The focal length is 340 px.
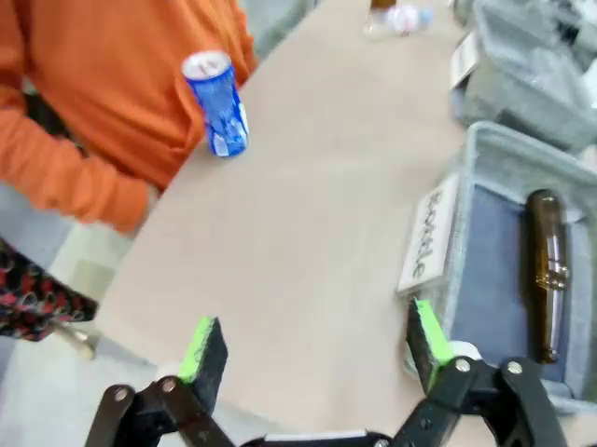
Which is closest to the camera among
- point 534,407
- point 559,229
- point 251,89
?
point 534,407

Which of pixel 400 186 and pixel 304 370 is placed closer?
pixel 304 370

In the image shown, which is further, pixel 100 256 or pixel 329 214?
pixel 100 256

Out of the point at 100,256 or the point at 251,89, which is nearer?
the point at 251,89

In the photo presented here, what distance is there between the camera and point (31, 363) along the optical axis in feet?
3.553

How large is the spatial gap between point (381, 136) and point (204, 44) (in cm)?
27.7

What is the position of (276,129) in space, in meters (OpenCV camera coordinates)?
(-0.030, -0.132, 0.436)

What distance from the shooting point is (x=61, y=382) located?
3.469 ft

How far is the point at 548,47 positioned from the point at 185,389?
768 millimetres

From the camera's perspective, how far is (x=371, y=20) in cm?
57.9

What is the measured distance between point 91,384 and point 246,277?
3.935 ft

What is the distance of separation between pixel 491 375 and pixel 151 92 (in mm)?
456

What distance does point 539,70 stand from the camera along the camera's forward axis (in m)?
0.499

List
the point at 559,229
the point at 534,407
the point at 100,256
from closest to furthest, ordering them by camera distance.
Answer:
the point at 534,407, the point at 559,229, the point at 100,256

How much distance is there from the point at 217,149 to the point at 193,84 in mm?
102

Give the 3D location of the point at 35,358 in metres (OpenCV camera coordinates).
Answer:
(-1.174, 0.576, 1.097)

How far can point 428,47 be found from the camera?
539mm

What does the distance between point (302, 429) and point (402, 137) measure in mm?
366

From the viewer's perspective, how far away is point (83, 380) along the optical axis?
1068 millimetres

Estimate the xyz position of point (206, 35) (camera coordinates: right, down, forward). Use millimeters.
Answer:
(-133, -278, 419)

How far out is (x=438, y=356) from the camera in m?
0.099

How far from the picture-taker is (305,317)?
1.038 feet

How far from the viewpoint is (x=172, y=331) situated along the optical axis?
1.021 ft
